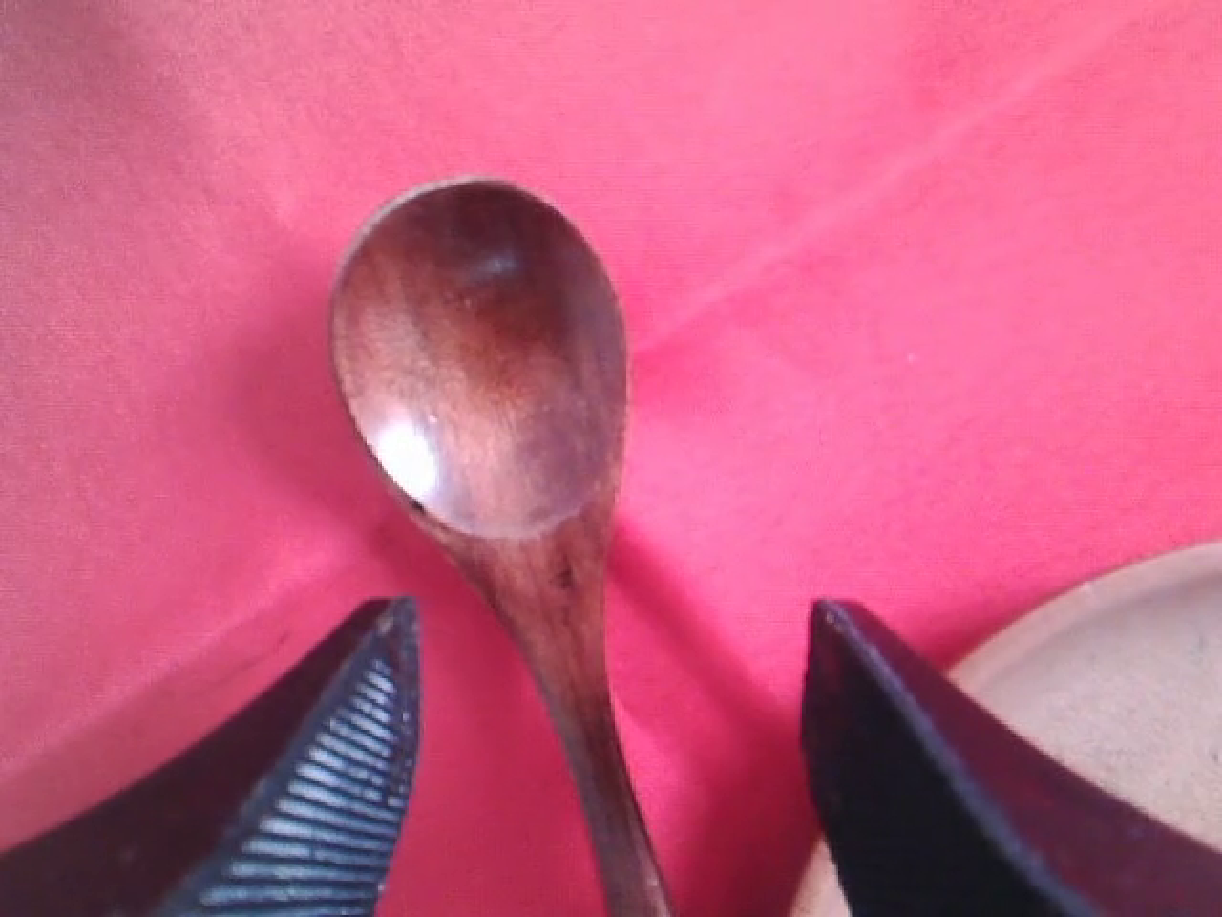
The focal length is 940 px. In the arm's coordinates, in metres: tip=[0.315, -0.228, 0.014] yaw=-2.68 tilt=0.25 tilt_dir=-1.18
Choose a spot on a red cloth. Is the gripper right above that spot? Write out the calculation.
Red cloth: at (905, 234)
Going straight down, the gripper lands at: (615, 619)
Offset right in the picture ≈ 0.045 m
Offset up in the picture ≈ 0.056 m
Picture right, in the arm's axes = (cos(yaw), sin(yaw)) = (cos(-2.68), sin(-2.68)) = (-0.895, -0.445)
Picture up, in the arm's axes = (-sin(yaw), cos(yaw)) = (0.445, -0.895)
Move = offset right · picture right + offset up · picture up = 0.045 · (-0.895, -0.445) + 0.056 · (0.445, -0.895) = (-0.015, -0.070) m
Target = tip + move = (0.315, -0.228) + (-0.015, -0.070) = (0.300, -0.298) m
Length of the move = √((-0.015)² + (-0.070)²) = 0.072 m
Lined up (within 0.02 m)? 0.072 ≥ 0.02, so no
